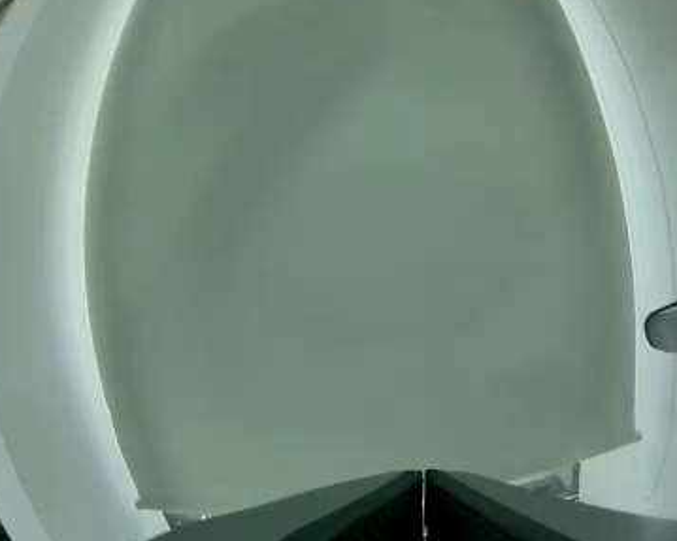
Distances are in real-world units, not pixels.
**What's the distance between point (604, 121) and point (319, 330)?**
~48.0 cm

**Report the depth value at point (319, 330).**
~33.3 cm

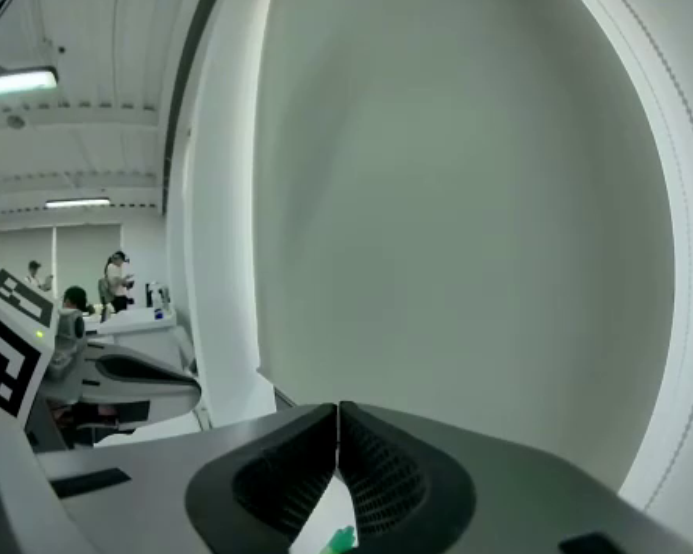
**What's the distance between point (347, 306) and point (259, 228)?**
~40.8 cm

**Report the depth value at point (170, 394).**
~15.3 cm

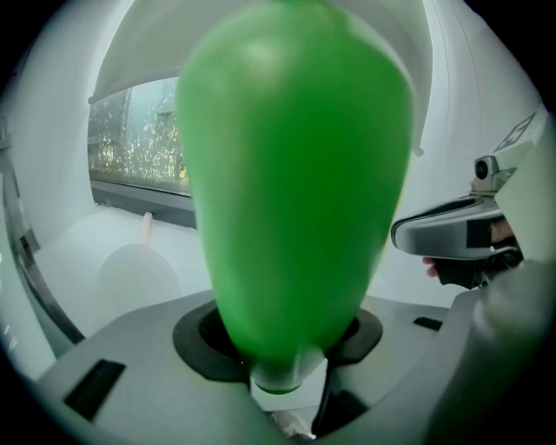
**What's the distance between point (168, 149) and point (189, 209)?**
~29.7 cm

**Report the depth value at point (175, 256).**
~21.3 cm

